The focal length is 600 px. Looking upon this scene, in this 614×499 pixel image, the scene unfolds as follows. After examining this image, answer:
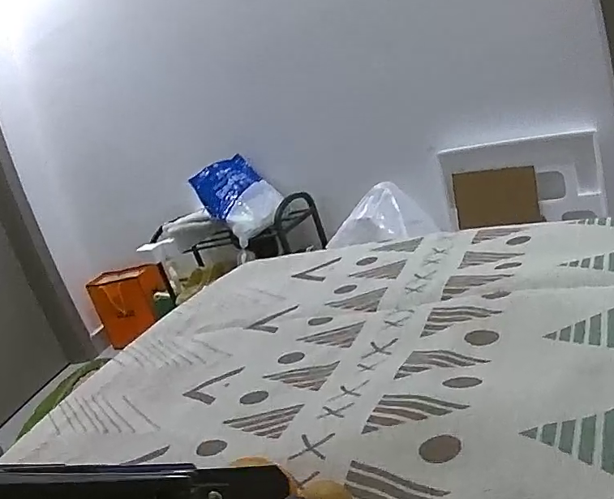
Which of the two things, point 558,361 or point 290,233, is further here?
point 290,233

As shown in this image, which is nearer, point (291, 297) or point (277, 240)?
point (291, 297)

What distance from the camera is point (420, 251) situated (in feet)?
1.61

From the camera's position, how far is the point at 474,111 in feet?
5.47

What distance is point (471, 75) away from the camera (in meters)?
1.63

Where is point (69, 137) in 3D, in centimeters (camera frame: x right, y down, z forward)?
(-108.5, -53.1, 257.1)

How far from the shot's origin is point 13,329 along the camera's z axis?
2.62m

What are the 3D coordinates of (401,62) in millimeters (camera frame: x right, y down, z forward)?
(254, -558, 1724)

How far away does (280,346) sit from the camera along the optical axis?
16.19 inches

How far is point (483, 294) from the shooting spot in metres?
0.38

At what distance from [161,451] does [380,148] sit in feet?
5.32

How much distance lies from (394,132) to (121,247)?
1419 mm

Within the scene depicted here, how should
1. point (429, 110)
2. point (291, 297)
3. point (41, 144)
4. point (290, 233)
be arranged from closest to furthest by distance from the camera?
point (291, 297), point (429, 110), point (290, 233), point (41, 144)

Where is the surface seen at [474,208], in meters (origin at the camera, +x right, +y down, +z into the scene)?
(0.478, -0.123, 1.710)

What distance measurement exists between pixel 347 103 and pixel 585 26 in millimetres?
750

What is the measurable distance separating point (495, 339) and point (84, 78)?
2.46 m

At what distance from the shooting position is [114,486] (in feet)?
0.51

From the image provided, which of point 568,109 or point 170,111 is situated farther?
point 170,111

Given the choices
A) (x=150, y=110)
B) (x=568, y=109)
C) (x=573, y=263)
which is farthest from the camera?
(x=150, y=110)

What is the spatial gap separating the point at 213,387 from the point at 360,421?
0.14 metres

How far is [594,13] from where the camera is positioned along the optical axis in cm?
138.5

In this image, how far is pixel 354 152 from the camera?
75.52 inches

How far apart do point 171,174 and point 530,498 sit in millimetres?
2264
